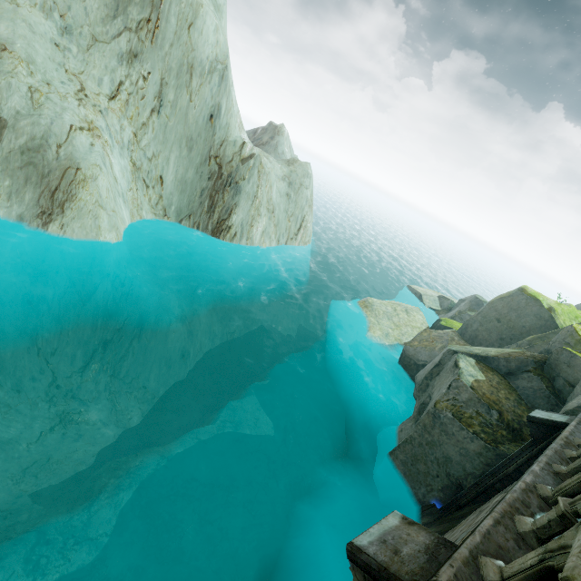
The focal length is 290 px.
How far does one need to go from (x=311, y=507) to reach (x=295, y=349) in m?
16.1

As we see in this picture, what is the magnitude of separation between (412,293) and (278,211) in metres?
17.0

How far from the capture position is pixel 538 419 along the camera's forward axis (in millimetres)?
7172

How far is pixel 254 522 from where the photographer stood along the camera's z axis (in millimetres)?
10617

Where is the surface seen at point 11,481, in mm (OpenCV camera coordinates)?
(-10578, 7241, 11008)

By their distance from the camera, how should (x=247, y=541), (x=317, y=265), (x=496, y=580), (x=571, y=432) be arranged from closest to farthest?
1. (x=496, y=580)
2. (x=571, y=432)
3. (x=247, y=541)
4. (x=317, y=265)

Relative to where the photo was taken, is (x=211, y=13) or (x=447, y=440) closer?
(x=447, y=440)

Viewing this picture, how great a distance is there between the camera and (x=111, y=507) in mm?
9297

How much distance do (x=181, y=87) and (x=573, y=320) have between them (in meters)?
25.7

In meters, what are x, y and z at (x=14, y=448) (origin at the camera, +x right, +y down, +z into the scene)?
(-11.35, 6.51, 11.93)

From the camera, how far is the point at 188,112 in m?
17.8

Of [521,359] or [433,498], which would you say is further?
[521,359]

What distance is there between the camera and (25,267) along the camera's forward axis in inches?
498

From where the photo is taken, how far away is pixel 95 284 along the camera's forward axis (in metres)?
14.7

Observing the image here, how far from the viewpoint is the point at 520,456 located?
7.51 meters

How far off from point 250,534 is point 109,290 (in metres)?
12.7

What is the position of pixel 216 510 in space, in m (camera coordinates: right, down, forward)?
(-2.65, 7.89, 10.41)

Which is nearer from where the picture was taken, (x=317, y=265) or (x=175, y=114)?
(x=175, y=114)

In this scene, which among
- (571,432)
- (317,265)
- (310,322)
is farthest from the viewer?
(317,265)

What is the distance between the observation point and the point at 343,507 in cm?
1069

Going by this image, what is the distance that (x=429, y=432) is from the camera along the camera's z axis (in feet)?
32.2

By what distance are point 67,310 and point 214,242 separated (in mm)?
9501

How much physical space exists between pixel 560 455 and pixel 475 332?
14.8m
